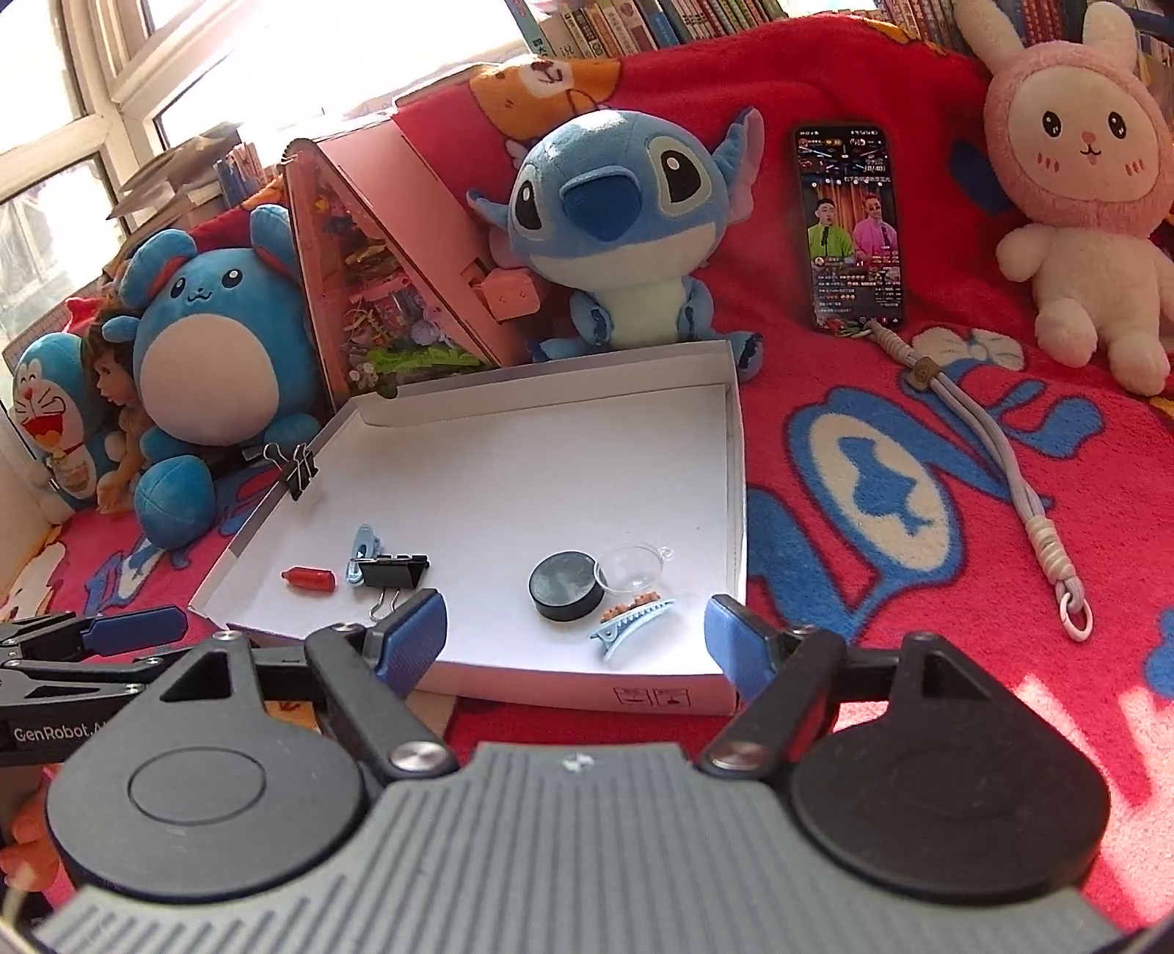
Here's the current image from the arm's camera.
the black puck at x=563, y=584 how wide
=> About 3.0 cm, judging by the image.
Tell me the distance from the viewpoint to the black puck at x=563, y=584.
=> It's roughly 24.0 cm from the lens.
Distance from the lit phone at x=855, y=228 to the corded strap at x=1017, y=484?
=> Roughly 23.3 cm.
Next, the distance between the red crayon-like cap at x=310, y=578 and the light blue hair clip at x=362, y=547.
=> Somewhere around 3.8 cm.
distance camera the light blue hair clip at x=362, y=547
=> Around 29.1 cm.
